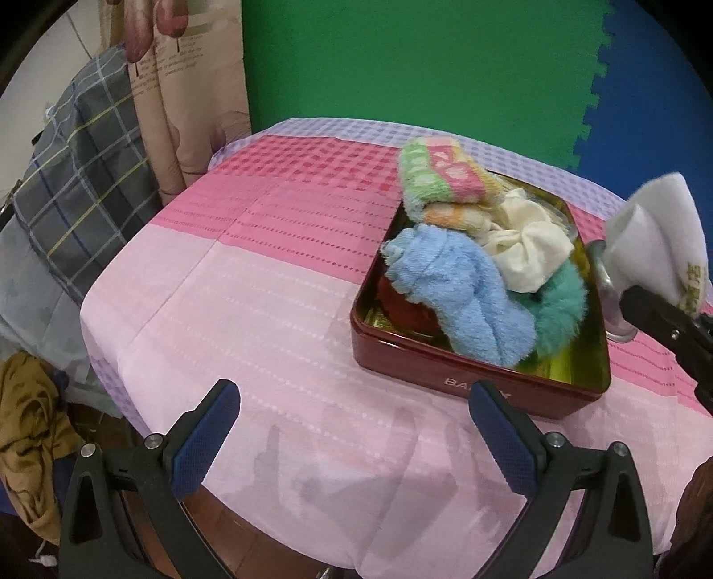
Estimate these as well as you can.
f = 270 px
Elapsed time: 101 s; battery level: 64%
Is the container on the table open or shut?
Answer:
Open
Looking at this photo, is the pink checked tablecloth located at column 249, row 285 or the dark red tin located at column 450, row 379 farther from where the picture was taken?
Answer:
The pink checked tablecloth.
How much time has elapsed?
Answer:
101 s
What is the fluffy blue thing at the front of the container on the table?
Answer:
A blue towel or cloth
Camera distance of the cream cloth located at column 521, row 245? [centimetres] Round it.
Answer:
Approx. 15 centimeters.
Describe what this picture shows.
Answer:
A dark red tin filled with colourful cloths sits on a table with a pink and lilac checked tablecloth, with black gripper fingers in the foreground and green and blue foam mats behind.
